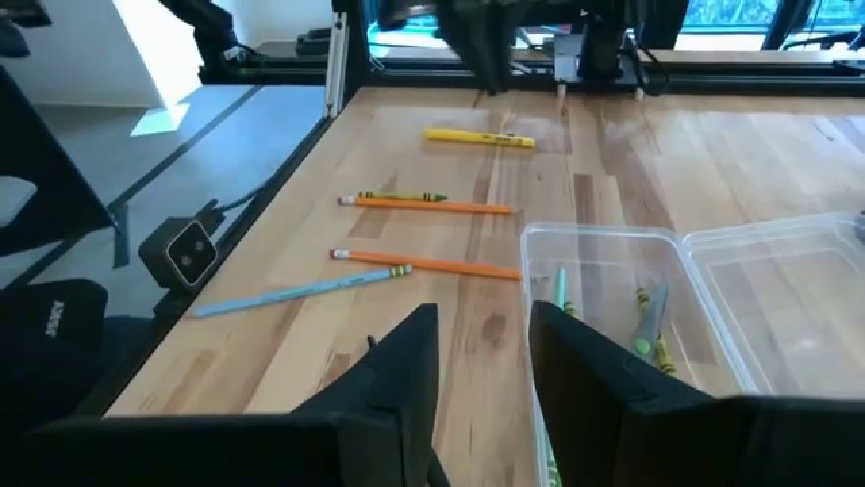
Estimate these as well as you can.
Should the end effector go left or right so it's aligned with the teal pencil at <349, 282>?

Left

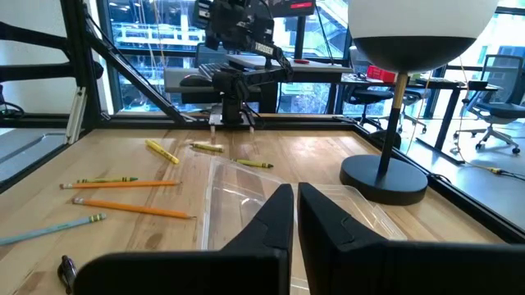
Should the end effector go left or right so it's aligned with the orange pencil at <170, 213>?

Left

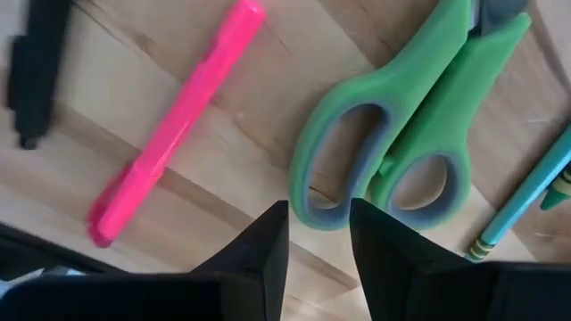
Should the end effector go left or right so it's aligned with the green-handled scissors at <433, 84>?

Right

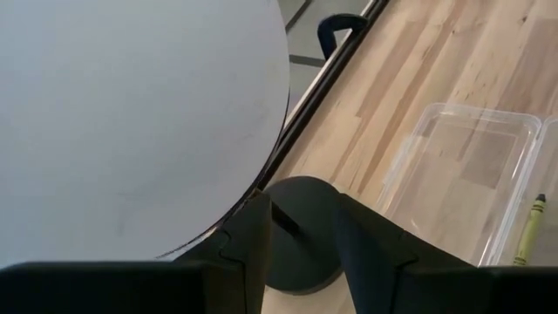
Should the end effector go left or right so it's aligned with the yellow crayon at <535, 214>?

Right

